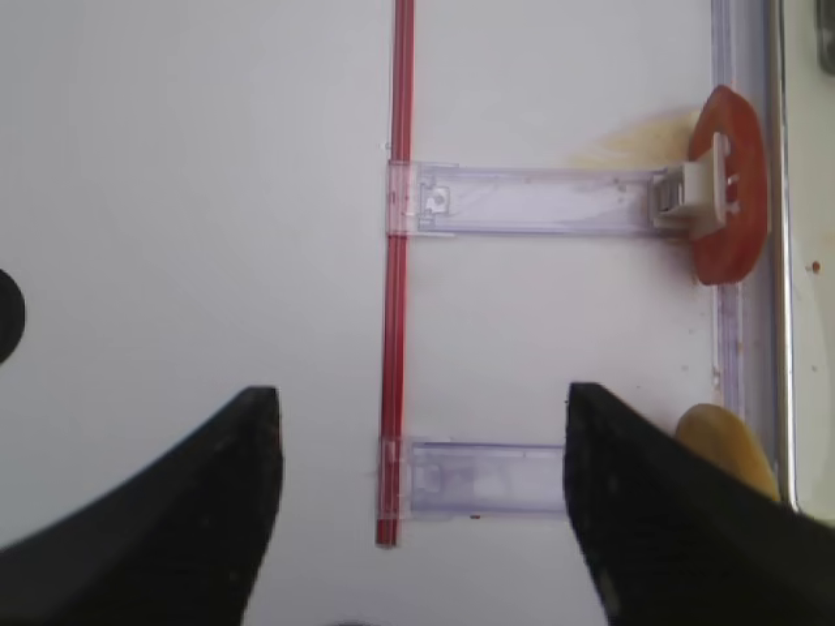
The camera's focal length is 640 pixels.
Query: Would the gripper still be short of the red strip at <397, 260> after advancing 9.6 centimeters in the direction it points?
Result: Yes.
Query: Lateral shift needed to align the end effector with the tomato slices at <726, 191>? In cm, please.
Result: Close to 13.3 centimeters to the right.
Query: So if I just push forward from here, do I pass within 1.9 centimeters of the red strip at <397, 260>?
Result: No.
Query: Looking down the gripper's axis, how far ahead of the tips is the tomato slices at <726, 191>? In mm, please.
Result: About 168 millimeters, forward only.
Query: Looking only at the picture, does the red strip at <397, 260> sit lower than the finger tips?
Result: No.
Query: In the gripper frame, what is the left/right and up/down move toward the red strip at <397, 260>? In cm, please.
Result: Shift 1.0 centimeters to the left and 3.9 centimeters down.
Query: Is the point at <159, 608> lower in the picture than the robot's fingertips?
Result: Yes.
